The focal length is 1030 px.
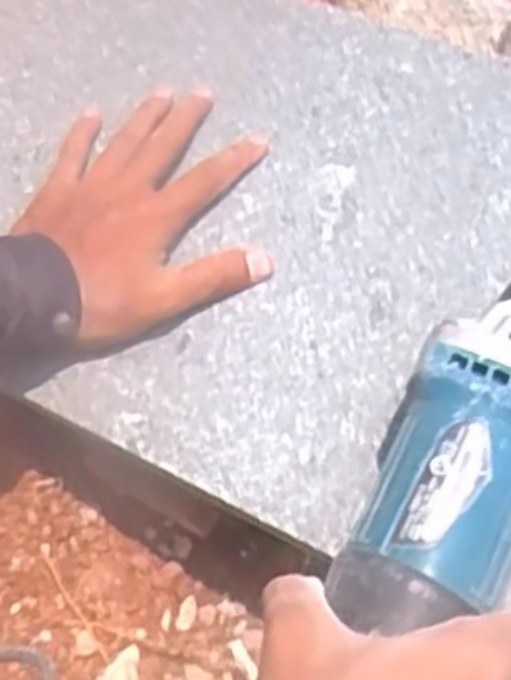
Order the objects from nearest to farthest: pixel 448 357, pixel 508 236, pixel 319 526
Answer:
pixel 448 357 → pixel 319 526 → pixel 508 236

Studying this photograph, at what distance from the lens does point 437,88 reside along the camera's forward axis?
568mm

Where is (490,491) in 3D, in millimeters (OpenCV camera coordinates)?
(82, 52, 386)

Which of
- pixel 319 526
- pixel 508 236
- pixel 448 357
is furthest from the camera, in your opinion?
pixel 508 236

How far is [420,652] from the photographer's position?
1.113 feet

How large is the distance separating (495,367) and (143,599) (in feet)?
0.80

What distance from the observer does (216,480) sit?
47.3cm

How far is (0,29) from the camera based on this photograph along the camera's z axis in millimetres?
615

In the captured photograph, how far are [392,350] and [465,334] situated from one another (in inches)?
3.45

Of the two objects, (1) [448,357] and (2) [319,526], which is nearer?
(1) [448,357]

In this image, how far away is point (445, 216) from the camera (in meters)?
0.53

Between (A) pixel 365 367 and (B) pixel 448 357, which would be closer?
(B) pixel 448 357

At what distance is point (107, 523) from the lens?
1.830 feet

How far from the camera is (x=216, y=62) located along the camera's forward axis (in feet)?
1.92

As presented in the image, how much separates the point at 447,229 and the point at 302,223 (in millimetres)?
72

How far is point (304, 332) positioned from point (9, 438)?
17.5 centimetres

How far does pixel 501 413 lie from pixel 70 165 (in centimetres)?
27.2

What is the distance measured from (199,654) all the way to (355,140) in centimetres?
27.6

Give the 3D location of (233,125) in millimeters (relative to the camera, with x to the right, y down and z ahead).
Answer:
(-12, -119, 562)

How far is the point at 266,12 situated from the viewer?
60.0 centimetres

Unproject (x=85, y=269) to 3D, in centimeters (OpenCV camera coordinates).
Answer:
(-8.1, -3.4, 48.6)

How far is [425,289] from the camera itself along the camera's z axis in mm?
510
